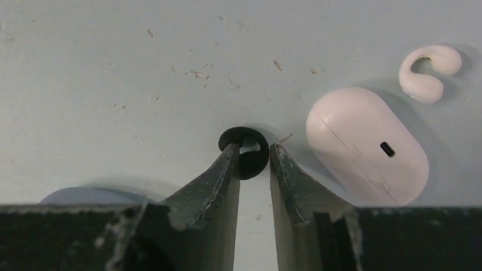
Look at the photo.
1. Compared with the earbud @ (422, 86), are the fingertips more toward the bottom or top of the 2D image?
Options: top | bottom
bottom
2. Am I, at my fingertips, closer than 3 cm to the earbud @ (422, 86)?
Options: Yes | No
No
